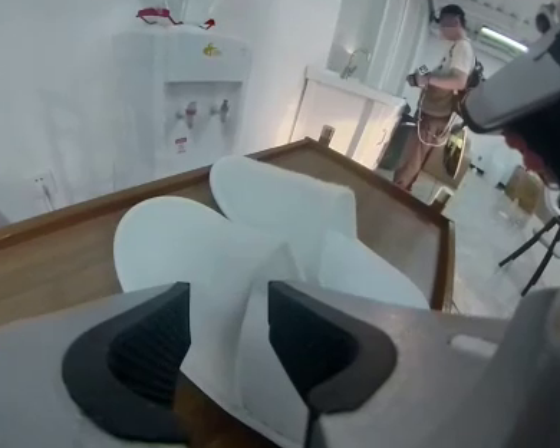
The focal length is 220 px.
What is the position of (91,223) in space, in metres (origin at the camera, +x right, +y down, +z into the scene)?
(-0.166, 0.007, 0.149)

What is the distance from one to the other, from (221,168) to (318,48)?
1.352m

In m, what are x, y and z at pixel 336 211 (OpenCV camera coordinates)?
(0.054, -0.011, 0.211)

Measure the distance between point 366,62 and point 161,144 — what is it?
5.641 ft

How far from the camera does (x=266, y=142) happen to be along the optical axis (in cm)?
123.9

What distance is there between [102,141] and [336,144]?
1216mm

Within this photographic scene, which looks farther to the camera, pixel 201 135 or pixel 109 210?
pixel 201 135

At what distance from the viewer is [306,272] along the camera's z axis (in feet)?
0.609

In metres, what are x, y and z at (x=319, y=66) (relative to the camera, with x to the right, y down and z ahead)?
(0.306, -1.000, 1.199)

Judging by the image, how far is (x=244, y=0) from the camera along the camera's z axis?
0.559m

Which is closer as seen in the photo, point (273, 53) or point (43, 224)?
point (43, 224)

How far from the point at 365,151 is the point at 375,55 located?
2212mm

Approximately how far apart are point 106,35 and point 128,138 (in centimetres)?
32.0

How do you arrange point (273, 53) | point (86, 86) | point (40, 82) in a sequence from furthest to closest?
point (273, 53)
point (86, 86)
point (40, 82)

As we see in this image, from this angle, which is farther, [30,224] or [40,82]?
[40,82]

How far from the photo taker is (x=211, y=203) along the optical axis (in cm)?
22.1

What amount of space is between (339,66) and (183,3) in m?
1.853

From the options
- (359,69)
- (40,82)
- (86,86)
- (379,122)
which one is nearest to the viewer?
(40,82)

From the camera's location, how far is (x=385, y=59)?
2.312 metres

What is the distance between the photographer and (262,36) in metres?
0.735

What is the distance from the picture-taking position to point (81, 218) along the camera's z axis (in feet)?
0.470

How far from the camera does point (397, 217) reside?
31.7 centimetres

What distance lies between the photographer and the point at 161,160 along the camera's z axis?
18.47 inches
